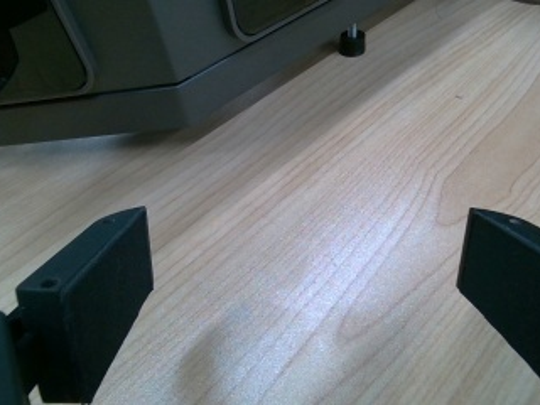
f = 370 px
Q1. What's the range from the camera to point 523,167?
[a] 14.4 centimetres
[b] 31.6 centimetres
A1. a

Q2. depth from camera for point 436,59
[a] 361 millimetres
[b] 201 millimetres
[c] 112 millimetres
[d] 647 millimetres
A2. b

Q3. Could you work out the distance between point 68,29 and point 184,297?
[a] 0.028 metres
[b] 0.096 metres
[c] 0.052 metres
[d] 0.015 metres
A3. b

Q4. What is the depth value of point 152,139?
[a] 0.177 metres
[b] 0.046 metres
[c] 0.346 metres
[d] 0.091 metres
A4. a

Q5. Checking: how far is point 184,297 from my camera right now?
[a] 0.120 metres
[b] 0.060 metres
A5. a

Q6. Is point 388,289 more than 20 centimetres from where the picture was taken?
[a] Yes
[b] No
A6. b

